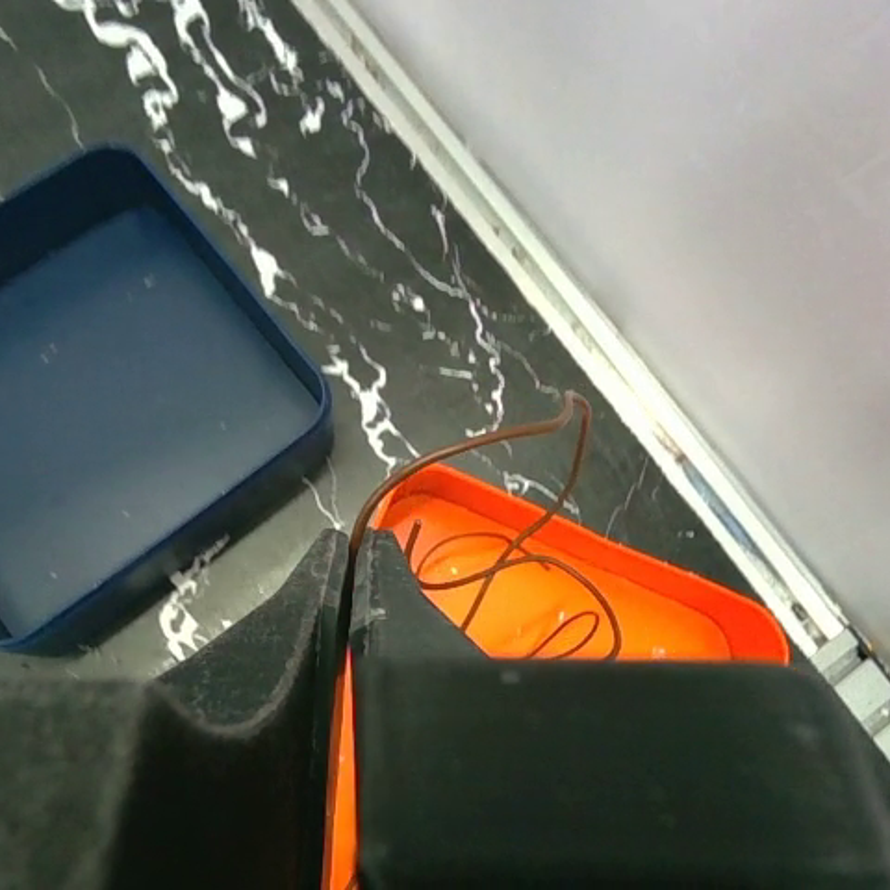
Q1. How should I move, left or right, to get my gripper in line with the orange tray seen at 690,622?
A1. right

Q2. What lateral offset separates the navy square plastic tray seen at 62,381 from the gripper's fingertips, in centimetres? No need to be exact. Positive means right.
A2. -16

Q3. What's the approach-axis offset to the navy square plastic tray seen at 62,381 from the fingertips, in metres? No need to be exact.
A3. 0.21

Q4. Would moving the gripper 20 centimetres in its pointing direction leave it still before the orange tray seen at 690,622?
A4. no

